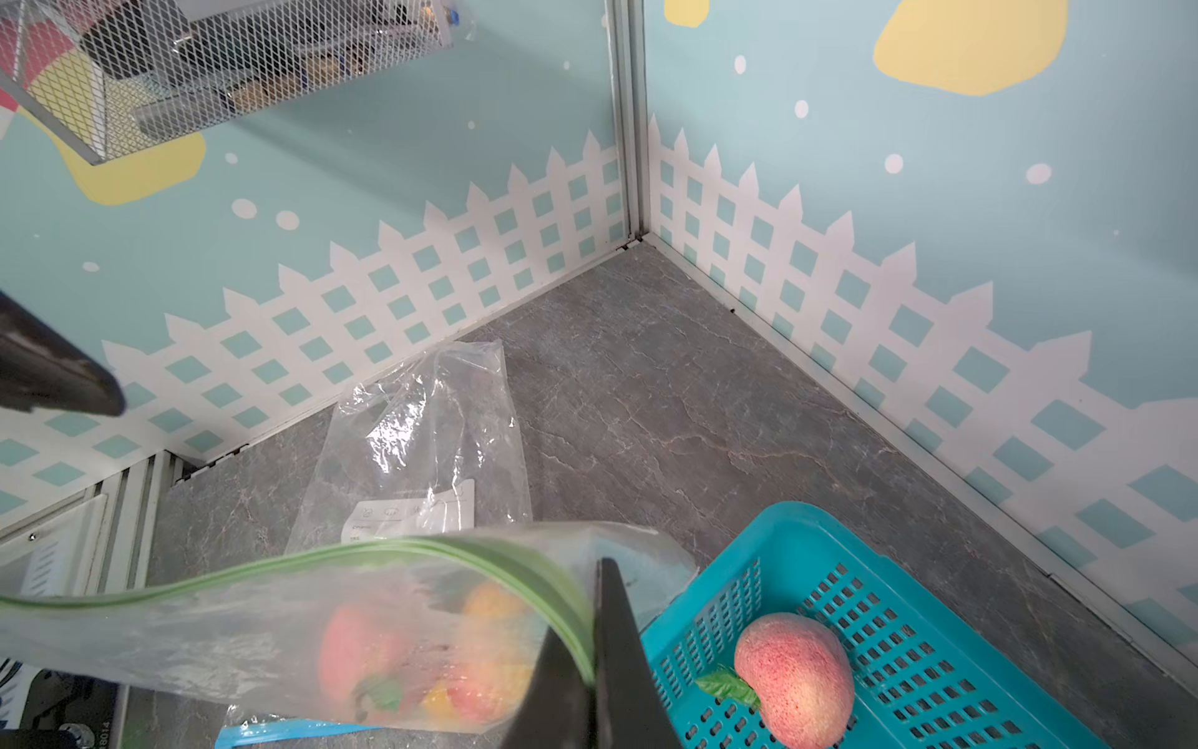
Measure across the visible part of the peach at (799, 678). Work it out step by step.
Actual span ~ 6.2 cm
Edges: (761, 700), (845, 653)
Span in pixels = sqrt((845 - 761)**2 + (700 - 653)**2) = 96 px
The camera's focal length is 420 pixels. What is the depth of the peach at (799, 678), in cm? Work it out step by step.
Depth = focal length * actual span / span in pixels = 420 * 6.2 / 96 = 27.1 cm
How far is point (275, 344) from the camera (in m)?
0.533
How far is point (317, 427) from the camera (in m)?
0.528
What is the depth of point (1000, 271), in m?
0.312
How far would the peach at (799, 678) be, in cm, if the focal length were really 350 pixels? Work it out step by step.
Depth = focal length * actual span / span in pixels = 350 * 6.2 / 96 = 22.6 cm
